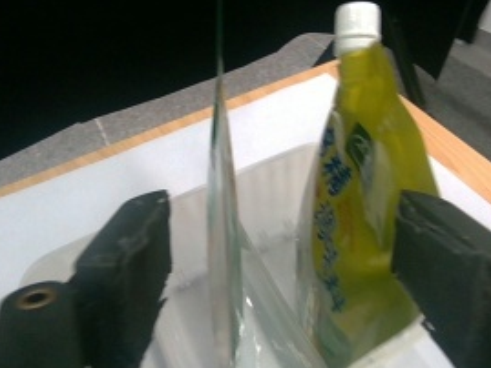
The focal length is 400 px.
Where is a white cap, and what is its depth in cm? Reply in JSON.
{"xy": [358, 15], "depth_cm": 17.5}
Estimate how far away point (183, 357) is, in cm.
29.2
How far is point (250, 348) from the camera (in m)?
0.293
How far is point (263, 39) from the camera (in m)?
1.401
